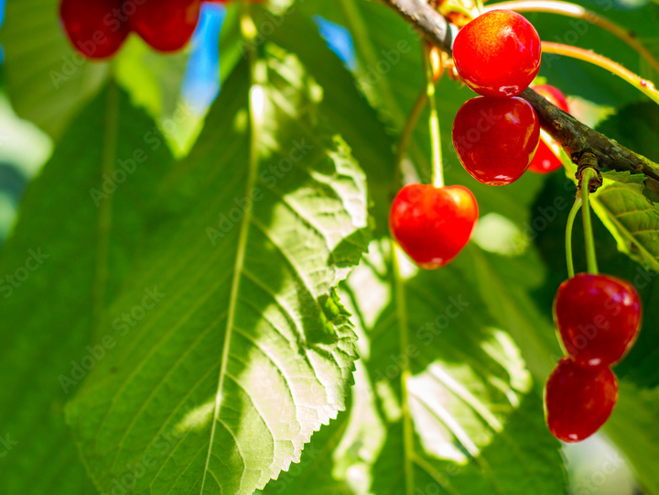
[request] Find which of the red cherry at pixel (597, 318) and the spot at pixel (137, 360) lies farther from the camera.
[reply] The spot at pixel (137, 360)
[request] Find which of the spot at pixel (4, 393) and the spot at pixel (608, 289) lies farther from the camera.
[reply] The spot at pixel (4, 393)
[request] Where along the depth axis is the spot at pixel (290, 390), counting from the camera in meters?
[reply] Roughly 0.233 meters
